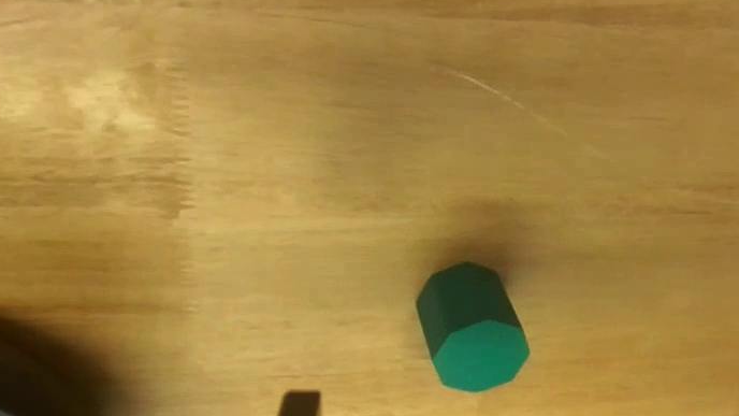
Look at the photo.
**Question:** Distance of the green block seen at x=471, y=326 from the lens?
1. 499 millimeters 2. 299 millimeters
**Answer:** 2. 299 millimeters

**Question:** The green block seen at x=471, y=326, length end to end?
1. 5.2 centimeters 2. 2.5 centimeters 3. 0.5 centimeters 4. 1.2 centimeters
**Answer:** 1. 5.2 centimeters

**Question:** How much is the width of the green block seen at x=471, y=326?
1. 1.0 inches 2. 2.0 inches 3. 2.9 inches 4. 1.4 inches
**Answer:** 4. 1.4 inches

